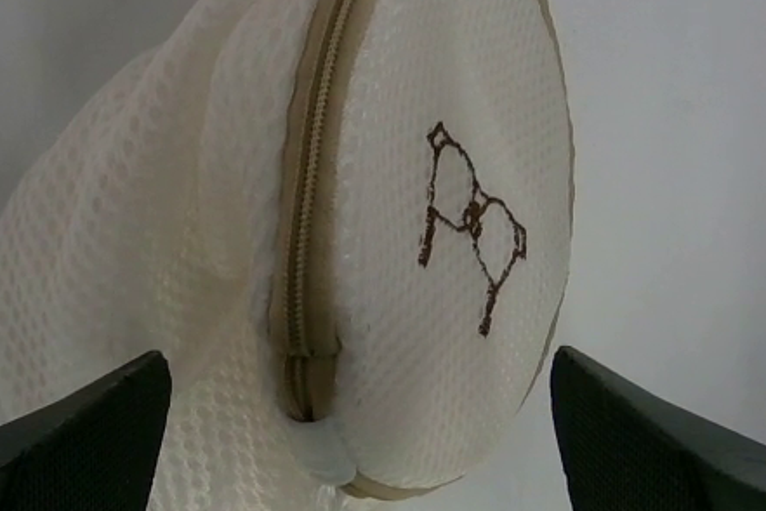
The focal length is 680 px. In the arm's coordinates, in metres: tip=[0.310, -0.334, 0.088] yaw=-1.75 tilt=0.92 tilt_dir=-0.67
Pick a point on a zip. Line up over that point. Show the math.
Zip: pixel (316, 138)
Where the gripper would land: (352, 364)
Offset right in the image ≈ -0.021 m
Offset up in the image ≈ 0.046 m
Image right, in the arm's axes = (cos(yaw), sin(yaw)) = (cos(-1.75), sin(-1.75)) = (-0.178, -0.984)
Image up, in the arm's axes = (-sin(yaw), cos(yaw)) = (0.984, -0.178)
Move = offset right × image right + offset up × image up = -0.021 × (-0.178, -0.984) + 0.046 × (0.984, -0.178) = (0.049, 0.012) m
New position = tip + move = (0.310, -0.334) + (0.049, 0.012) = (0.359, -0.322) m
Length of the move = √(0.049² + 0.012²) = 0.050 m
Lined up to begin with (within 0.02 m)? 0.050 ≥ 0.02, so no
